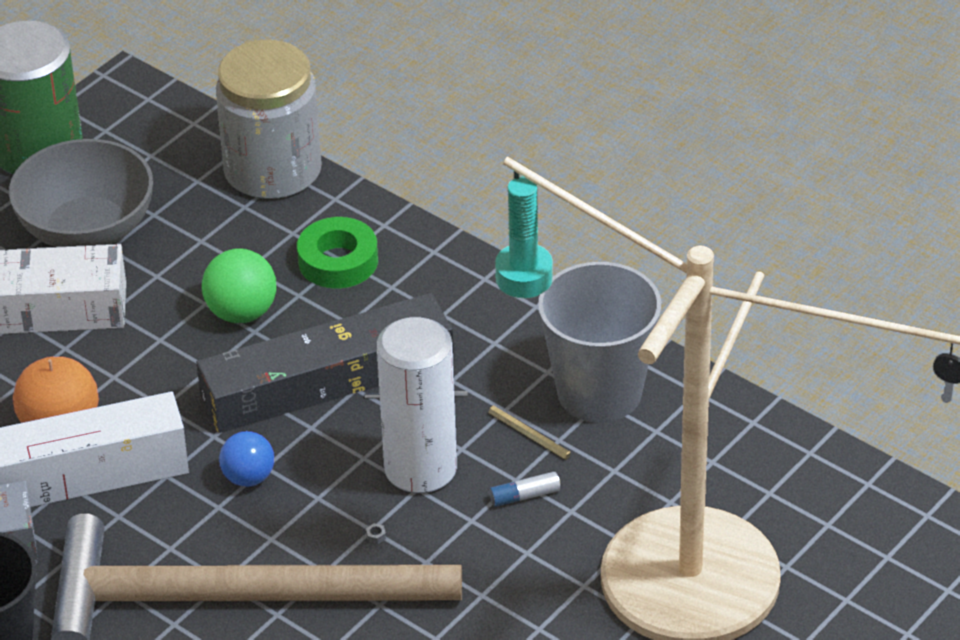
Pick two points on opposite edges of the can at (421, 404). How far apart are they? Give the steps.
Physical size: about 5.1 cm
Edge pixels: (381, 406), (453, 403)
Apparent size = sqrt((453 - 381)^2 + (406 - 403)^2) = 72 px
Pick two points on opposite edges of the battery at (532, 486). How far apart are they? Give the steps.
Physical size: about 5.2 cm
Edge pixels: (490, 497), (559, 480)
Apparent size = sqrt((559 - 490)^2 + (497 - 480)^2) = 71 px
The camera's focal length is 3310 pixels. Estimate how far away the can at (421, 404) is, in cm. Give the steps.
Depth = focal length * physical size / apparent size = 3310 * 5.1 / 72 = 234.5 cm
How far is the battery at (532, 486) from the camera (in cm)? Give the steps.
Depth = focal length * physical size / apparent size = 3310 * 5.2 / 71 = 242.4 cm
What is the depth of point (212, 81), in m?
4.15
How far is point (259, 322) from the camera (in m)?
2.55
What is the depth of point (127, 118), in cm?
273.5
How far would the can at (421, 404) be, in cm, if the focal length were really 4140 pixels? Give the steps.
Depth = focal length * physical size / apparent size = 4140 * 5.1 / 72 = 293.2 cm
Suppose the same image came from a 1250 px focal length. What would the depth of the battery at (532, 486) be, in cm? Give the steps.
Depth = focal length * physical size / apparent size = 1250 * 5.2 / 71 = 91.5 cm
